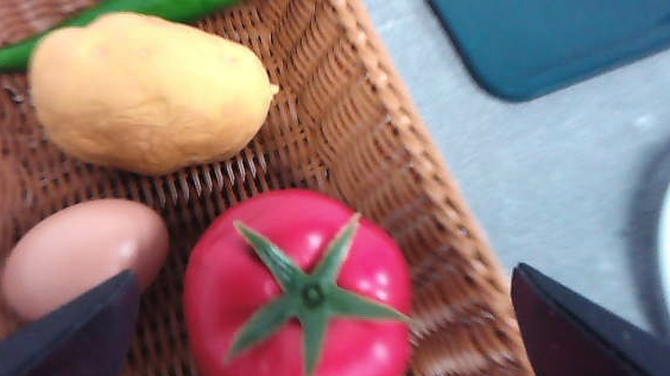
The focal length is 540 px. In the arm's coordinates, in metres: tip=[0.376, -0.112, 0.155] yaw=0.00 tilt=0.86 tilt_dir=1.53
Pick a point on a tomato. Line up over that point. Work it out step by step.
Tomato: pixel (301, 310)
Spot straight below the gripper: (325, 323)
Offset right in the picture: about -0.008 m
Offset up in the picture: about 0.004 m
Picture right, in the arm's axes = (cos(yaw), sin(yaw)) = (cos(0.00), sin(0.00)) = (1.000, 0.000)
Picture up, in the arm's axes = (-sin(yaw), cos(yaw)) = (0.000, 1.000)
Move = offset right * picture right + offset up * picture up = -0.008 * (1.000, 0.000) + 0.004 * (0.000, 1.000) = (-0.008, 0.004) m
New position = tip + move = (0.376, -0.112) + (-0.008, 0.004) = (0.368, -0.108) m
Length of the move = sqrt((-0.008)^2 + 0.004^2) = 0.009 m
Already lined up (within 0.02 m)? 0.009 < 0.02, so yes
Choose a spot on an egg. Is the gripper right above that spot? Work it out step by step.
Egg: pixel (84, 254)
Spot straight below the gripper: (325, 323)
Offset right in the picture: about -0.087 m
Offset up in the picture: about 0.030 m
Picture right, in the arm's axes = (cos(yaw), sin(yaw)) = (cos(0.00), sin(0.00)) = (1.000, 0.000)
Picture up, in the arm's axes = (-sin(yaw), cos(yaw)) = (0.000, 1.000)
Move = offset right * picture right + offset up * picture up = -0.087 * (1.000, 0.000) + 0.030 * (0.000, 1.000) = (-0.087, 0.030) m
New position = tip + move = (0.376, -0.112) + (-0.087, 0.030) = (0.289, -0.082) m
Length of the move = sqrt((-0.087)^2 + 0.030^2) = 0.092 m
Lined up (within 0.02 m)? 0.092 >= 0.02, so no
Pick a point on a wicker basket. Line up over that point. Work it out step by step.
Wicker basket: pixel (408, 176)
Spot straight below the gripper: (325, 323)
Offset right in the picture: about 0.034 m
Offset up in the picture: about 0.061 m
Picture right, in the arm's axes = (cos(yaw), sin(yaw)) = (cos(0.00), sin(0.00)) = (1.000, 0.000)
Picture up, in the arm's axes = (-sin(yaw), cos(yaw)) = (0.000, 1.000)
Move = offset right * picture right + offset up * picture up = 0.034 * (1.000, 0.000) + 0.061 * (0.000, 1.000) = (0.034, 0.061) m
New position = tip + move = (0.376, -0.112) + (0.034, 0.061) = (0.410, -0.051) m
Length of the move = sqrt(0.034^2 + 0.061^2) = 0.070 m
Already lined up (within 0.02 m)? 0.070 >= 0.02, so no
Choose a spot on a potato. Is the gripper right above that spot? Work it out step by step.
Potato: pixel (146, 91)
Spot straight below the gripper: (325, 323)
Offset right in the picture: about -0.067 m
Offset up in the picture: about 0.086 m
Picture right, in the arm's axes = (cos(yaw), sin(yaw)) = (cos(0.00), sin(0.00)) = (1.000, 0.000)
Picture up, in the arm's axes = (-sin(yaw), cos(yaw)) = (0.000, 1.000)
Move = offset right * picture right + offset up * picture up = -0.067 * (1.000, 0.000) + 0.086 * (0.000, 1.000) = (-0.067, 0.086) m
New position = tip + move = (0.376, -0.112) + (-0.067, 0.086) = (0.309, -0.026) m
Length of the move = sqrt((-0.067)^2 + 0.086^2) = 0.109 m
Lined up (within 0.02 m)? 0.109 >= 0.02, so no
